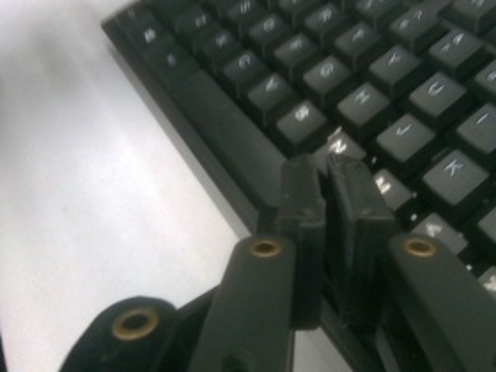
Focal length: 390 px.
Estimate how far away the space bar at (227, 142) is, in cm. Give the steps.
True size ~ 1.7 cm
Edges: (214, 153), (252, 123)
Size in the image = sqrt((252 - 214)**2 + (153 - 123)**2) = 48 px
Distance from the camera = focal length * true size / size in the image = 390 * 1.7 / 48 = 13.8 cm
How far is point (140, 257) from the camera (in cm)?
13.8
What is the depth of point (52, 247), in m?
0.149
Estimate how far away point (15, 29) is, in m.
0.239
